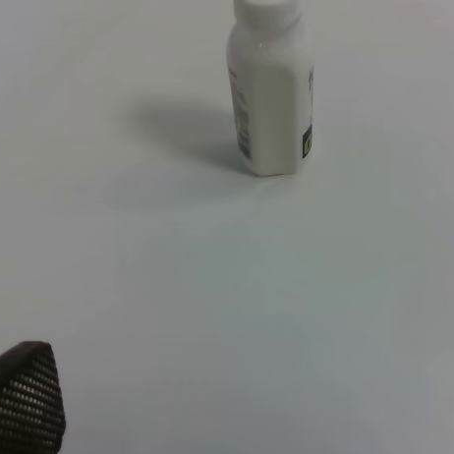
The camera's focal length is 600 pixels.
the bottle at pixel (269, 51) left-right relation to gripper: Left.
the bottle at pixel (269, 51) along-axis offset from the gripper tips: 27 centimeters.
